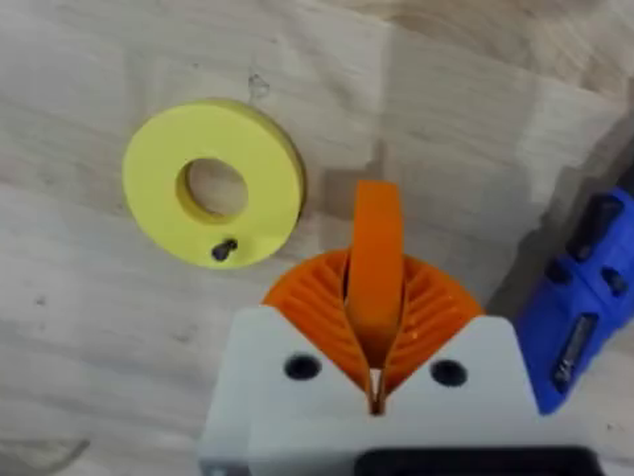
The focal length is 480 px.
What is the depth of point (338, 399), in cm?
12.7
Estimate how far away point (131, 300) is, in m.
0.292
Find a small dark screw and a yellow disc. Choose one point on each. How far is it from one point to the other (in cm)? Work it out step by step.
Small dark screw: at (226, 246), depth ≈ 24.9 cm
Yellow disc: at (211, 127), depth ≈ 22.9 cm
Offset in the image plane ≈ 5.7 cm
Depth offset = 24.9 − 22.9 = 2.0 cm
Straight-line distance = √(offset in the image plane² + depth offset²) = √(5.7² + 2.0²) = 6.0 cm
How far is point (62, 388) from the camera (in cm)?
32.4
